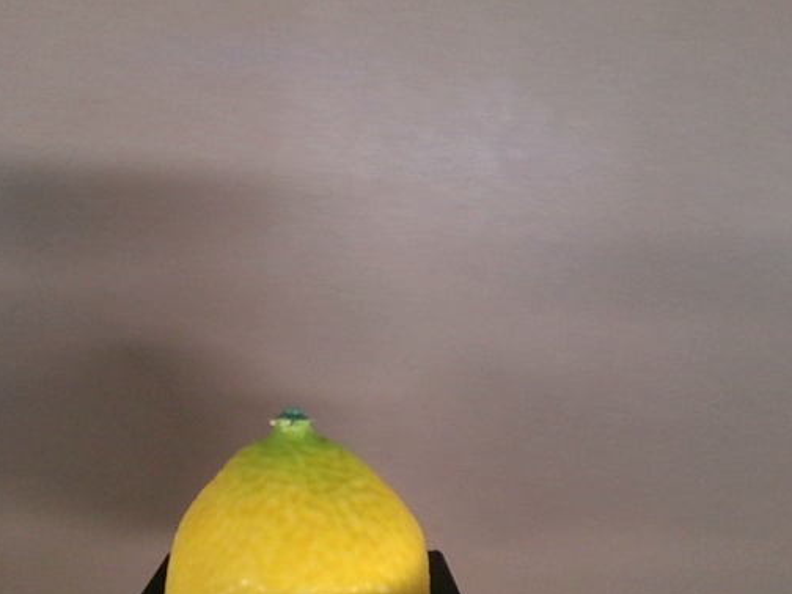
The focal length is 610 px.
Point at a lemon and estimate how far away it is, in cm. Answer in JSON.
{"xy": [299, 585], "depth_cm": 11.4}
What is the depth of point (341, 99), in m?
0.224
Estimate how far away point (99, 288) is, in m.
0.232
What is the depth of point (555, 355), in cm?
26.3
